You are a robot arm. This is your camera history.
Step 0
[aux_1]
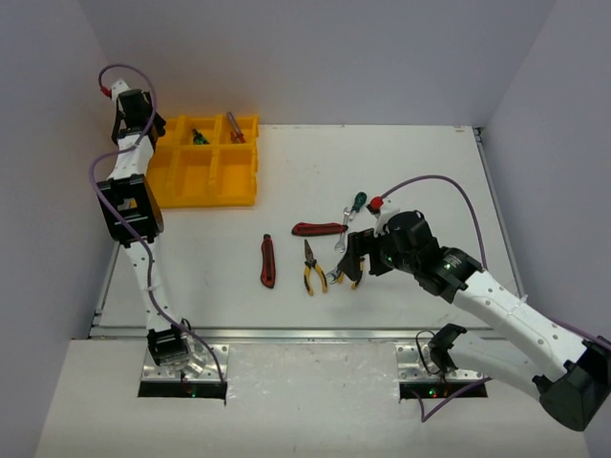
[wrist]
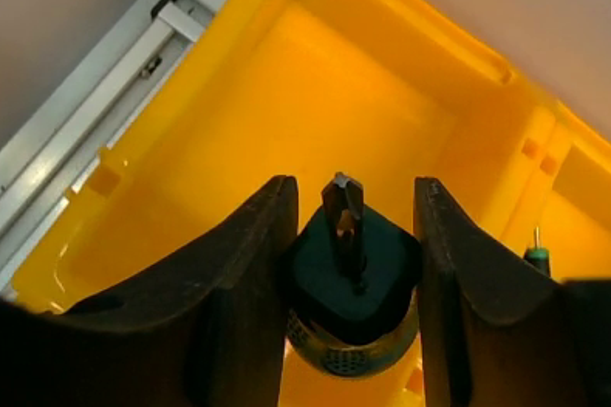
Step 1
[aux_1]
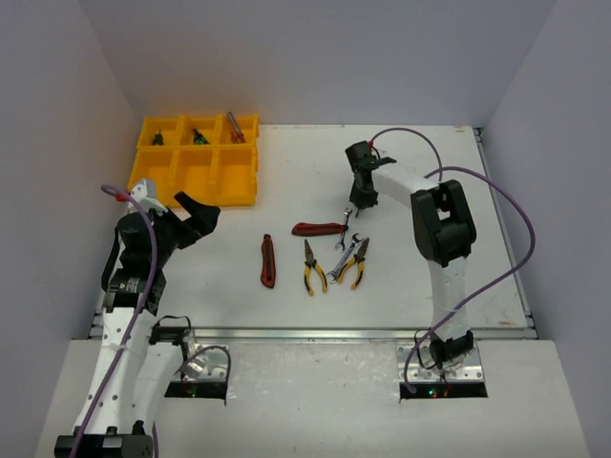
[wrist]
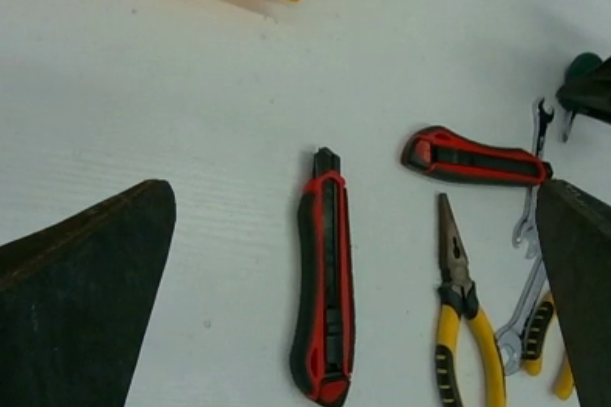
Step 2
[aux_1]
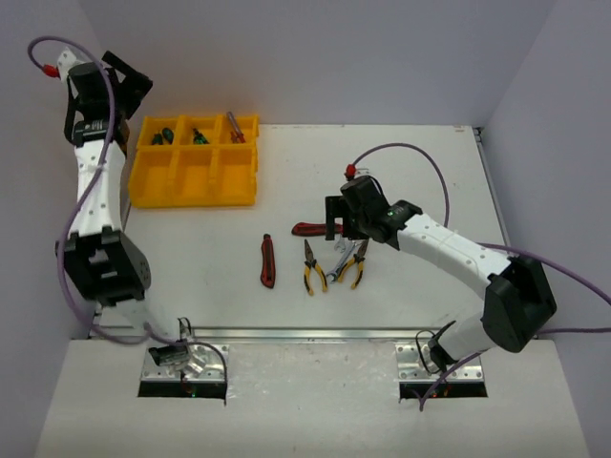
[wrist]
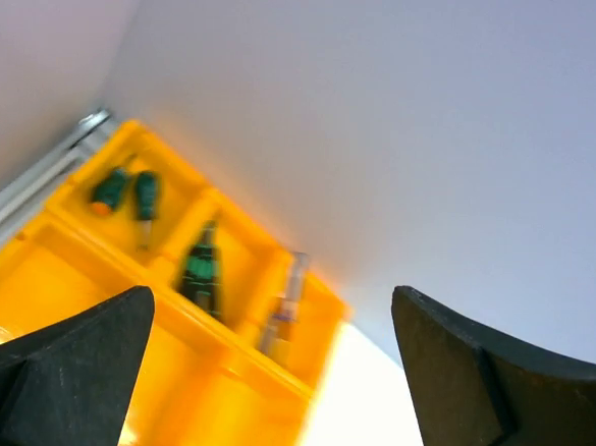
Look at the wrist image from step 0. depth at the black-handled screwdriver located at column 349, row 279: 4.8in.
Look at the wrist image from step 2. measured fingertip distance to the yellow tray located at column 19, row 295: 13.4in.
